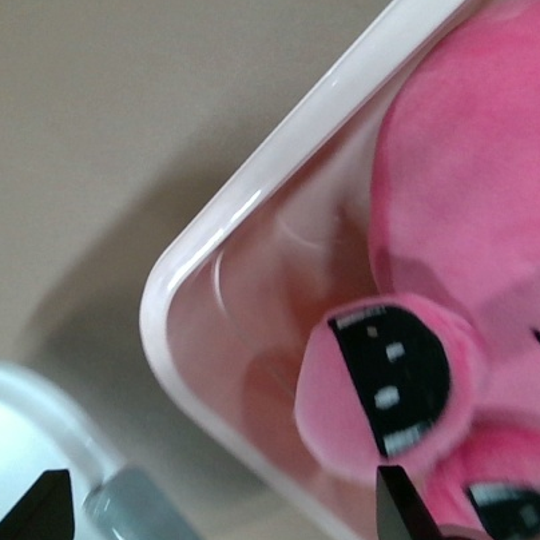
The axial distance from the jaws to the grey clip at (x=149, y=533) is 10.5 centimeters.
In end-effector coordinates, the vertical delta from the gripper's pointing axis to the grey clip at (x=149, y=533) is 8.5 centimeters down.
The horizontal and vertical correction to target the toy at (x=523, y=194) is 9.1 centimeters right and 8.9 centimeters up.
The camera sees the toy at (x=523, y=194) at a depth of 15.7 centimeters.
